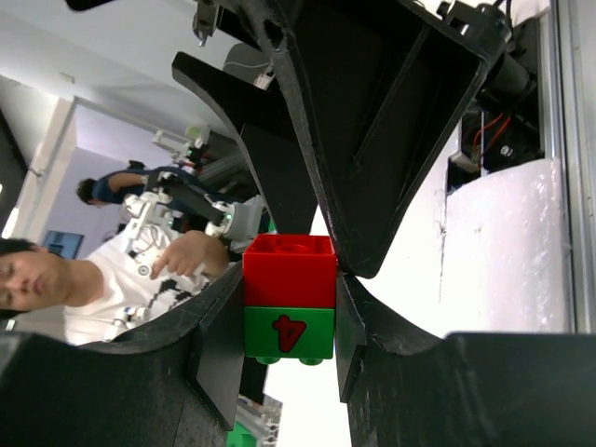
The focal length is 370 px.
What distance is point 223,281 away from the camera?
115mm

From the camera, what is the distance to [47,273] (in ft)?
3.166

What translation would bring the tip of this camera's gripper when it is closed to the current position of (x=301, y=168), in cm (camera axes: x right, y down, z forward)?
(0.3, -4.8, 5.4)

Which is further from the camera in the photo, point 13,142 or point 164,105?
point 13,142

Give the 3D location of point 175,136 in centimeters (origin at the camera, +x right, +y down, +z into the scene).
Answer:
(-94.3, -61.0, 263.1)

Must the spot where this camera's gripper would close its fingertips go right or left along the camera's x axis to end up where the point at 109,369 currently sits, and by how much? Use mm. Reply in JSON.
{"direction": "left", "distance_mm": 19}

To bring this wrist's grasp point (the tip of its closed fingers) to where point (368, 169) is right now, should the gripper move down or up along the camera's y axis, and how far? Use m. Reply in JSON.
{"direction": "up", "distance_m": 0.036}

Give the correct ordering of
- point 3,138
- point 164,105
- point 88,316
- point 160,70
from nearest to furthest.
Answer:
point 88,316
point 160,70
point 164,105
point 3,138

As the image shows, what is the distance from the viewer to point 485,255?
427 millimetres

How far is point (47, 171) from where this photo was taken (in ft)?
8.730

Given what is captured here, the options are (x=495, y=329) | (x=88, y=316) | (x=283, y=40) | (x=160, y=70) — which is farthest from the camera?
(x=160, y=70)

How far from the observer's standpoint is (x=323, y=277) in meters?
0.122

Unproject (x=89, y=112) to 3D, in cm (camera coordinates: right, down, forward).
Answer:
(-168.0, -84.4, 281.0)

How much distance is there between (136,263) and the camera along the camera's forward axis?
2.898 ft

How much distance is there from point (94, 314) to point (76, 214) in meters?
1.993

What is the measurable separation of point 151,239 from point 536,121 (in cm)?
84.4

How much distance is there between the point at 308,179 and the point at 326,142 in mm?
94

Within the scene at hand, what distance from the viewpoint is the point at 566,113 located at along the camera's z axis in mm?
401

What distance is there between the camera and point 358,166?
0.114 meters

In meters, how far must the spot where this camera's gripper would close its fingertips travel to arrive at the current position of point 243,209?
0.912

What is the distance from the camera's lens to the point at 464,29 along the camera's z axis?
356 mm

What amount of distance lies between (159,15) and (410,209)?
239.1 centimetres

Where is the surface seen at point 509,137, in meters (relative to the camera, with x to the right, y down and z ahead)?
(0.246, -0.101, 0.438)

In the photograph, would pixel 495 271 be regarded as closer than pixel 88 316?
Yes

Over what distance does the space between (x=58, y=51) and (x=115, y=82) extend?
1.202 feet

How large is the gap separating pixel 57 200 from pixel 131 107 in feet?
2.916
